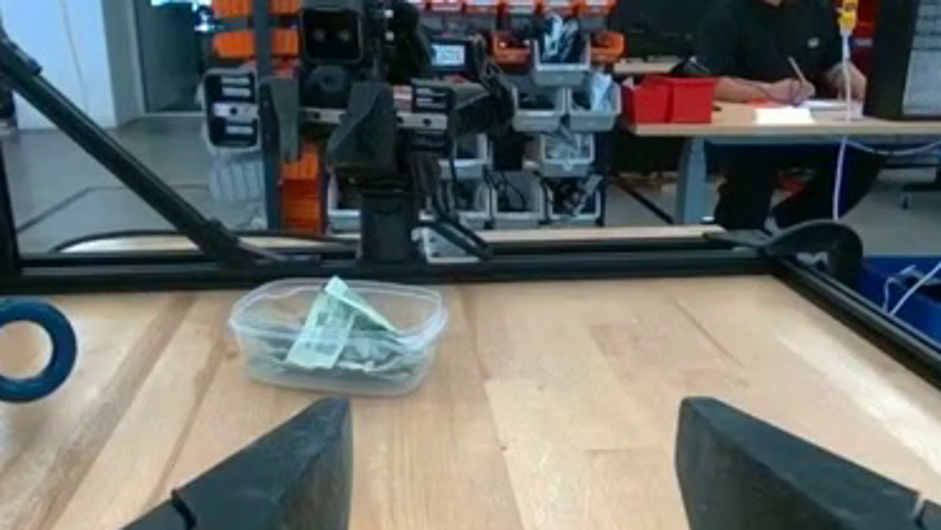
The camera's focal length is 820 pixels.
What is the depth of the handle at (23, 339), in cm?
49.7
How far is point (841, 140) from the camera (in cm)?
245.8
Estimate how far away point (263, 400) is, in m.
0.538
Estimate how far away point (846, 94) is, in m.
2.521
